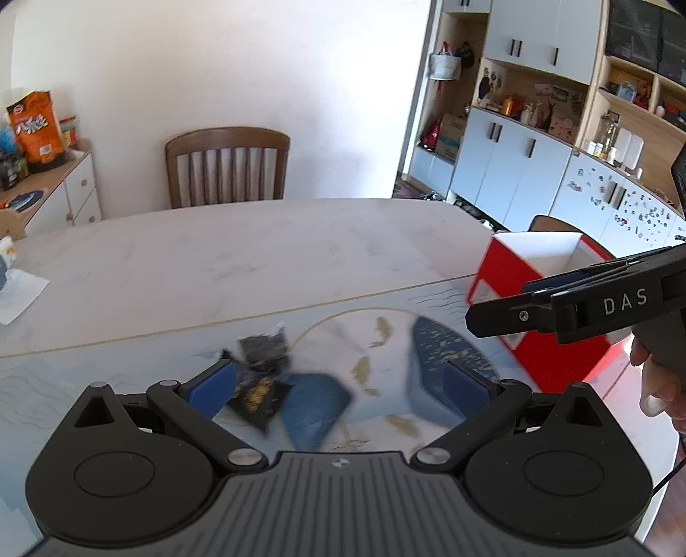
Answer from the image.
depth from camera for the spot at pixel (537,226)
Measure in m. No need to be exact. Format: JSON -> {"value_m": 0.81}
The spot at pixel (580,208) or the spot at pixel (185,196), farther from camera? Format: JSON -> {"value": "spot at pixel (580,208)"}
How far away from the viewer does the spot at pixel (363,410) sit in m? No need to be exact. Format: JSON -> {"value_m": 0.28}
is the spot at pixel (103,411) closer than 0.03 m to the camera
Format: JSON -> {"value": false}
